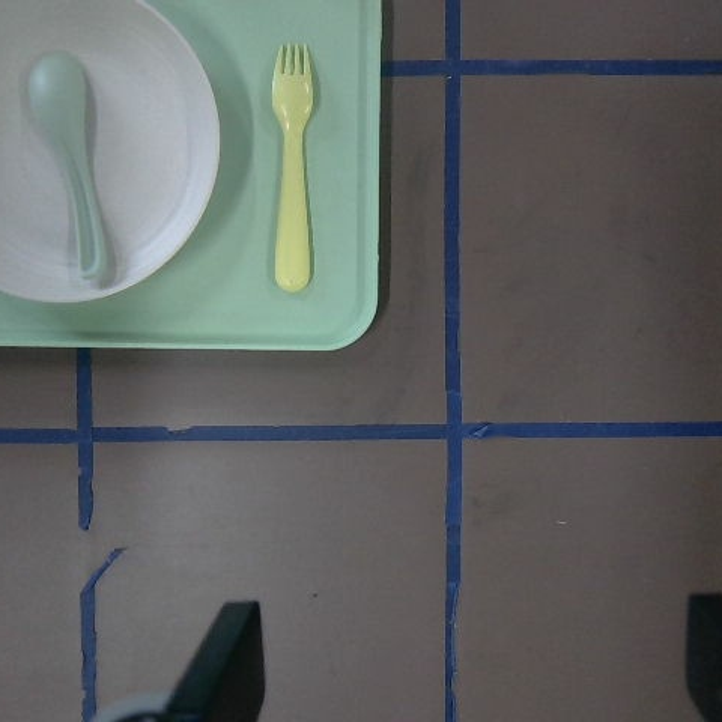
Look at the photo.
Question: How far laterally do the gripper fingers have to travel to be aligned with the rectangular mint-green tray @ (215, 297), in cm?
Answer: 14.7 centimeters to the left

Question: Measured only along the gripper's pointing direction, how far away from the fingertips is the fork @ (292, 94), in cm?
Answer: 30.6 centimeters

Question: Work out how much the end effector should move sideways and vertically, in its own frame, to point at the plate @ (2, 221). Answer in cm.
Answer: 28.3 centimeters to the left, 11.8 centimeters up

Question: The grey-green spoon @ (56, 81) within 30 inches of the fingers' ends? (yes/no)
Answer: yes

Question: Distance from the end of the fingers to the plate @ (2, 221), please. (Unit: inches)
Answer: 16.9 inches

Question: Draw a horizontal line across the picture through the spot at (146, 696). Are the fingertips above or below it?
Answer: above

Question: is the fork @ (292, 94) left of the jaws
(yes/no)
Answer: yes

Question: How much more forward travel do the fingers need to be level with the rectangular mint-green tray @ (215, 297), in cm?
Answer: 30.4 centimeters

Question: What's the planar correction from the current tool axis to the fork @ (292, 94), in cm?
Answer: 9.5 centimeters to the left, 19.9 centimeters up

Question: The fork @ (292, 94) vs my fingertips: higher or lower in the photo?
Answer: higher

